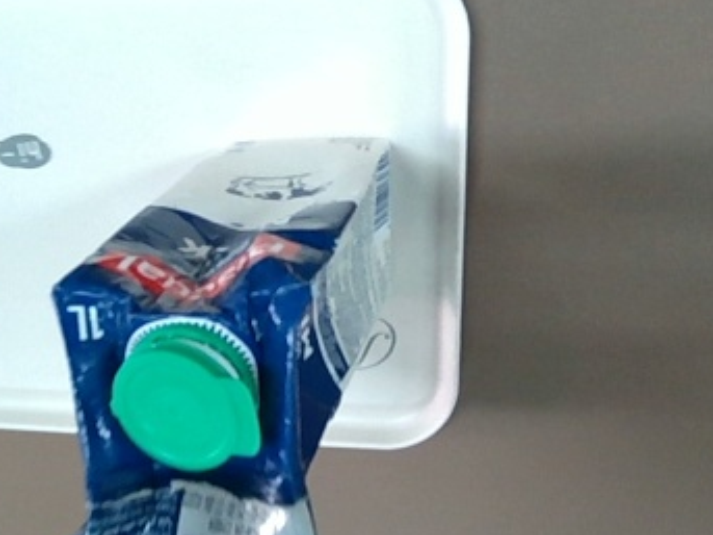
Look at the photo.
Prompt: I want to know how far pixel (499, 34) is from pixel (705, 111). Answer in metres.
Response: 0.089

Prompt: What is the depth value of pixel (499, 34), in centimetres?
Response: 33.3

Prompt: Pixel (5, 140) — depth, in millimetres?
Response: 359

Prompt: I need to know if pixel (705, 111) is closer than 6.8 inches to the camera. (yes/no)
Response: no

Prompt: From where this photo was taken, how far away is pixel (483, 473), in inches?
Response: 15.6

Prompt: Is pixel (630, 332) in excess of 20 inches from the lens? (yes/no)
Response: no

